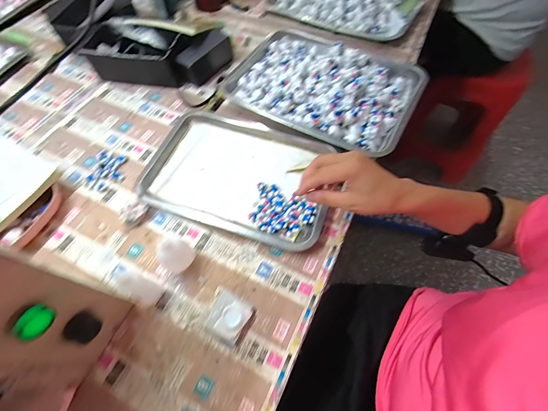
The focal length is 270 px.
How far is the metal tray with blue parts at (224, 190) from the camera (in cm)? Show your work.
Edges: (153, 154), (327, 212)
Actual size ~ 31.6 cm
Apparent size = sqrt((327 - 153)**2 + (212 - 154)**2) = 183 px
Depth = focal length * actual size / apparent size = 270 * 31.6 / 183 = 46.6 cm
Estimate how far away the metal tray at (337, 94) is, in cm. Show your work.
Edges: (235, 67), (410, 119)
Actual size ~ 35.2 cm
Apparent size = sqrt((410 - 235)**2 + (119 - 67)**2) = 183 px
Depth = focal length * actual size / apparent size = 270 * 35.2 / 183 = 51.9 cm
